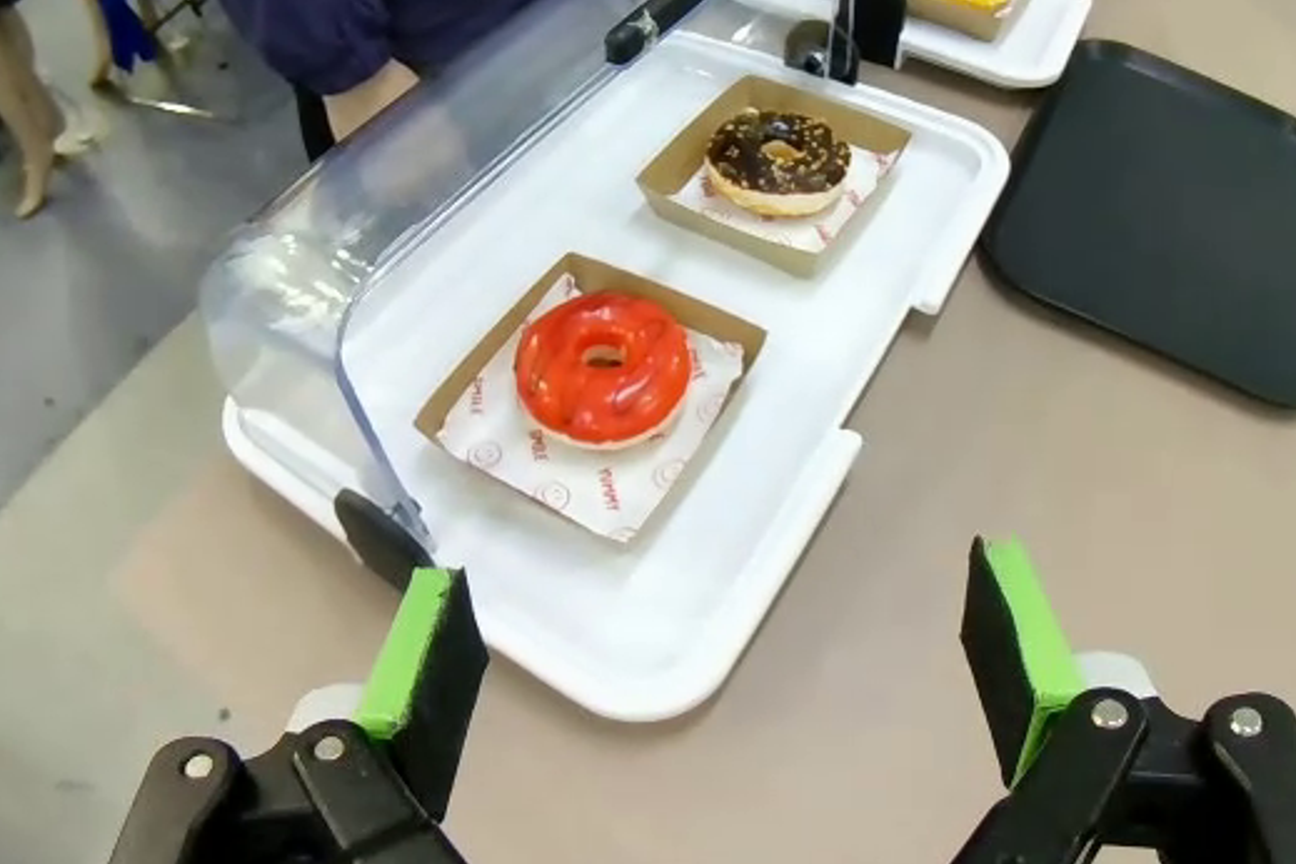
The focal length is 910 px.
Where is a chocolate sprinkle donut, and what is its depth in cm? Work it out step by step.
Location: (760, 151)
Edge pixels: (710, 146), (847, 160)
Span in pixels = sqrt((847 - 710)^2 + (160 - 146)^2) = 138 px
Real span ≈ 9.0 cm
Depth = focal length * real span / span in pixels = 910 * 9.0 / 138 = 59.3 cm
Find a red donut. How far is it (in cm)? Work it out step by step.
Location: (605, 363)
Edge pixels: (515, 369), (690, 369)
Span in pixels = 690 - 515 = 175 px
Real span ≈ 8.9 cm
Depth = focal length * real span / span in pixels = 910 * 8.9 / 175 = 46.3 cm
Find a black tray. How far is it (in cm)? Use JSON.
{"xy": [1169, 203], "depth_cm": 58.3}
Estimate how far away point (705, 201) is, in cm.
57.4
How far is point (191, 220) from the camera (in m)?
1.979
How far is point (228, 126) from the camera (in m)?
2.228
